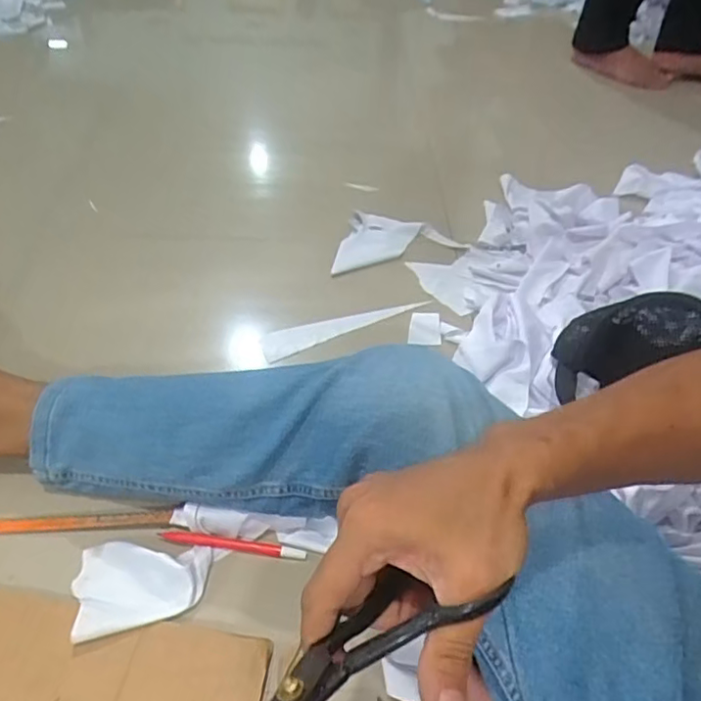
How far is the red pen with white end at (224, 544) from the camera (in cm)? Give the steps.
Opposite edges: (159, 534), (307, 555)
Real size ≈ 13.5 cm
Apparent size = √((307 - 159)² + (555 - 534)²) = 149 px
Focal length ≈ 610 px
Depth = focal length × real size / apparent size = 610 × 13.5 / 149 = 55.3 cm
